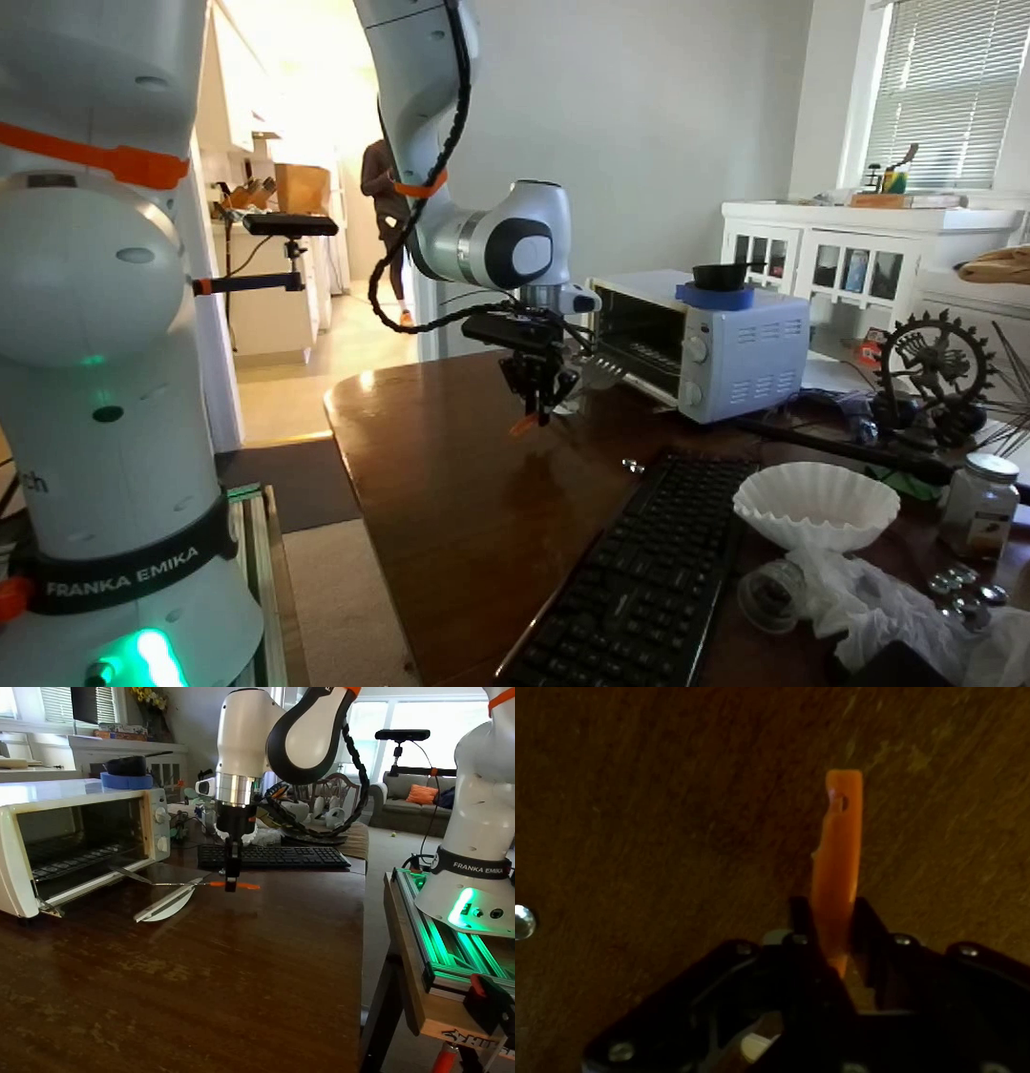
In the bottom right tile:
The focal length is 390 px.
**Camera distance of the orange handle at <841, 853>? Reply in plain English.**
The camera is separated from the orange handle at <841, 853> by 6.0 in.

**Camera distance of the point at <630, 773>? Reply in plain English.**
The camera is separated from the point at <630, 773> by 6.7 in.

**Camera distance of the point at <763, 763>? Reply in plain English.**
The camera is separated from the point at <763, 763> by 6.8 in.

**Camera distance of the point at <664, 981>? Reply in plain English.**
The camera is separated from the point at <664, 981> by 8.5 in.

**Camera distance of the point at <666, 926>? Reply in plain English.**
The camera is separated from the point at <666, 926> by 7.9 in.

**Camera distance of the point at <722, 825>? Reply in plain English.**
The camera is separated from the point at <722, 825> by 7.2 in.

